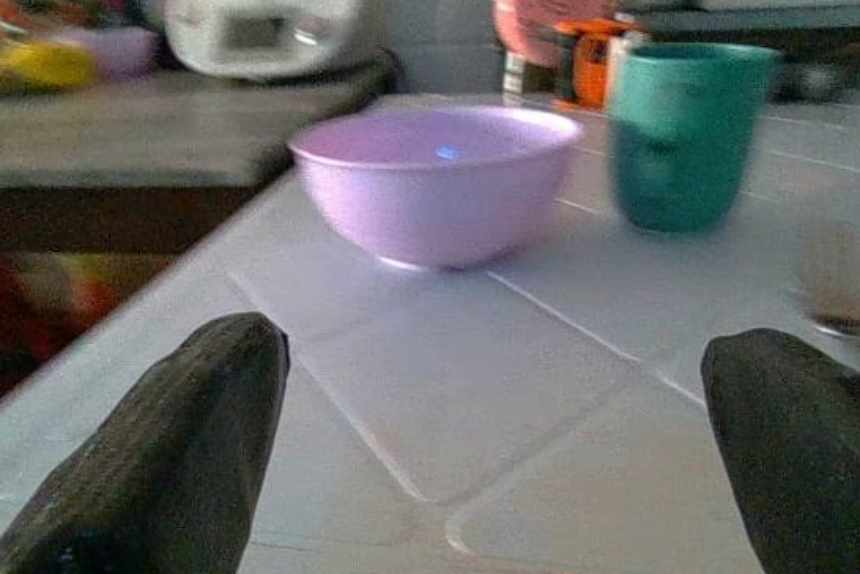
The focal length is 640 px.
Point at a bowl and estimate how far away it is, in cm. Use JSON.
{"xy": [430, 186], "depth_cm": 26.0}
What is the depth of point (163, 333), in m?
0.27
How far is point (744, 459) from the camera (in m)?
0.09
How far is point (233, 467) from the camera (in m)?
0.08
